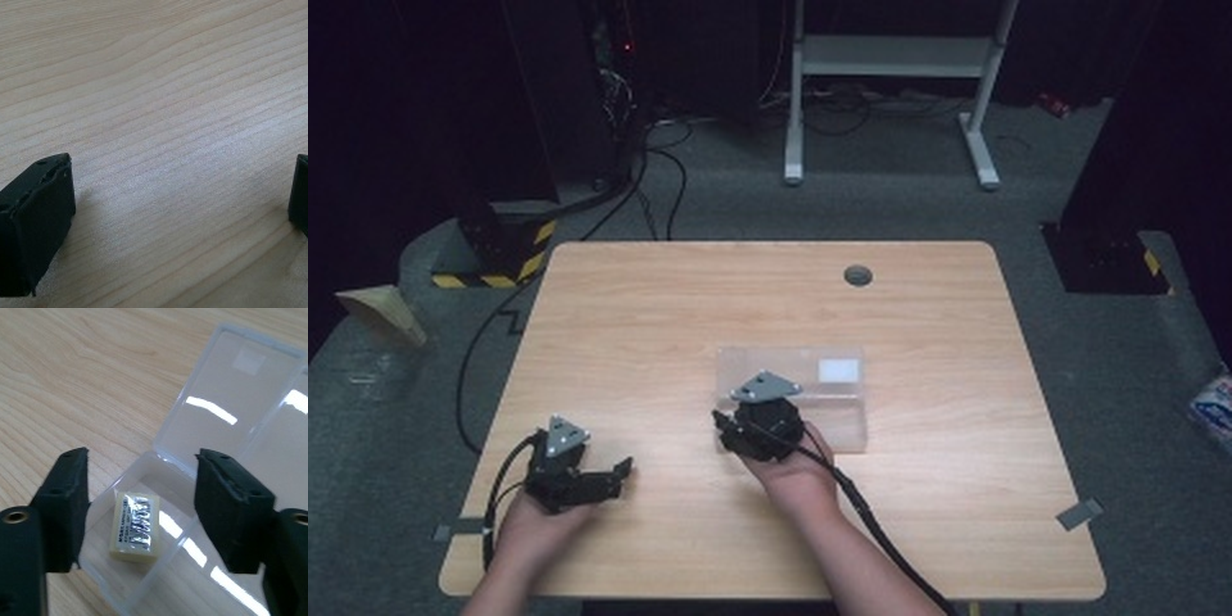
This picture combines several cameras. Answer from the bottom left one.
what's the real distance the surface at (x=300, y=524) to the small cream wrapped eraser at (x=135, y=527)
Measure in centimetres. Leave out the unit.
8.5
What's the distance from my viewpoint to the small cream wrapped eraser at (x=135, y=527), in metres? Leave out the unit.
0.141
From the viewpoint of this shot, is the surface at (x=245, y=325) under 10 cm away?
no
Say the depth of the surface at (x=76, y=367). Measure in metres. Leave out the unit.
0.229
